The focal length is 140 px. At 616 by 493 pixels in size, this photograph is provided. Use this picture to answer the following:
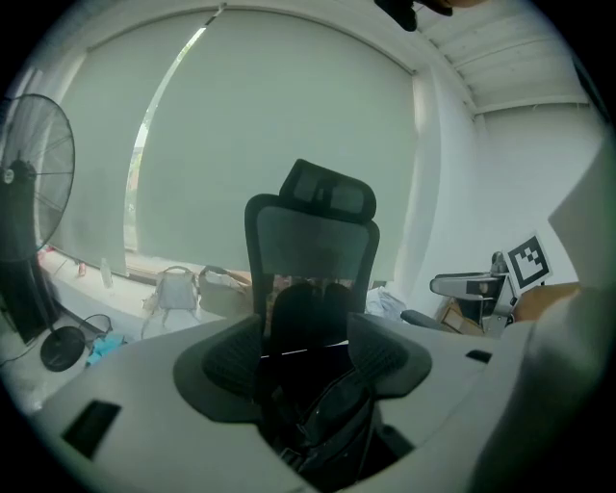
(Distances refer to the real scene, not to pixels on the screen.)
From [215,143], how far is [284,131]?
0.365 meters

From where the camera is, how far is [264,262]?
1.520ft

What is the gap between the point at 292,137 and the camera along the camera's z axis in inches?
26.44

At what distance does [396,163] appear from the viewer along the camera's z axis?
881 mm

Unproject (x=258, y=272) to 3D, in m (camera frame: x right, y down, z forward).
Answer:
(-0.154, 0.091, 0.436)

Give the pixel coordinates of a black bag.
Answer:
[332, 422]

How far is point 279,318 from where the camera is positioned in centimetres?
45.2

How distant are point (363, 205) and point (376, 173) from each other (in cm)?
50.3

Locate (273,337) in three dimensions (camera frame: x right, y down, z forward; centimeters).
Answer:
(-11.9, 32.7, 45.0)

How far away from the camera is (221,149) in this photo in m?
0.593

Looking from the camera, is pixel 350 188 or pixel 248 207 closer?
pixel 248 207

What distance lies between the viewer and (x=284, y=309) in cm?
45.9

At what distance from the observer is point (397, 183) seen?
3.022 ft

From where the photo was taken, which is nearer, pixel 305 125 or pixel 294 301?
pixel 294 301

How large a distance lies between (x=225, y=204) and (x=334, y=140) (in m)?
0.702

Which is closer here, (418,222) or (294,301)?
(294,301)

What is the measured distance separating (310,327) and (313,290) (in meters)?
0.148

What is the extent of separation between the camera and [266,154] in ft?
2.170
